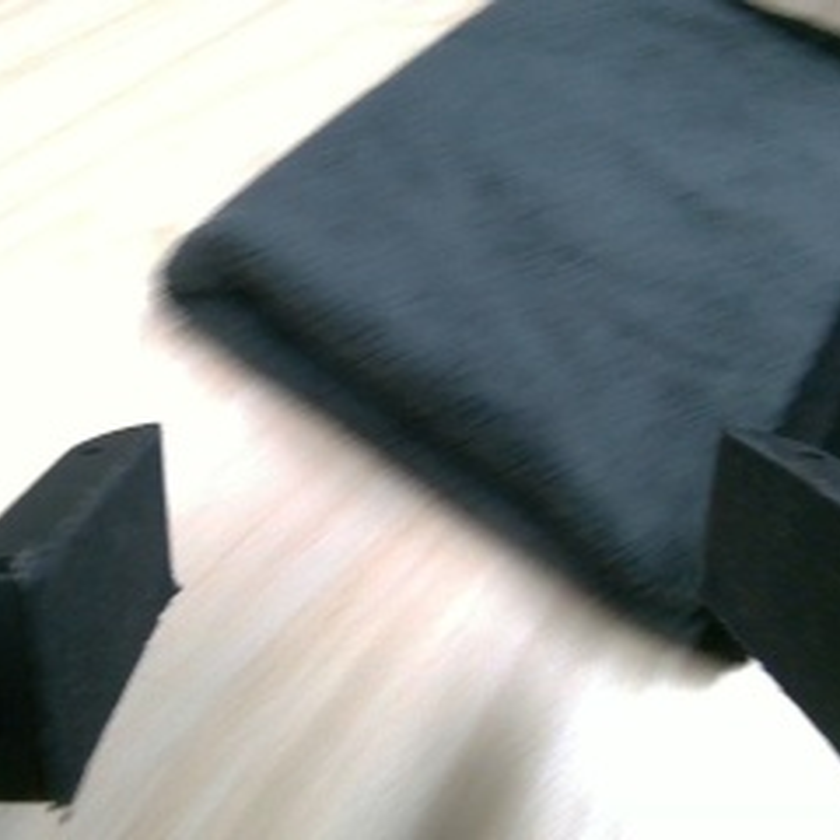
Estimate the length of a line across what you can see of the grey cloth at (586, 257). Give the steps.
True size ≈ 13.5 cm
Endpoints: (327, 128), (809, 369)
Apparent size = √((809 - 327)² + (369 - 128)²) = 539 px
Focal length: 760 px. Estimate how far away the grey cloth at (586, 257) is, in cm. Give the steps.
Depth = focal length · true size / apparent size = 760 · 13.5 / 539 = 19.0 cm
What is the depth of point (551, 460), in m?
0.161
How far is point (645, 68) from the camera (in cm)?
23.1
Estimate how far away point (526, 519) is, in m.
0.158
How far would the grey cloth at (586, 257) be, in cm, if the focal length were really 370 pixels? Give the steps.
Depth = focal length · true size / apparent size = 370 · 13.5 / 539 = 9.3 cm
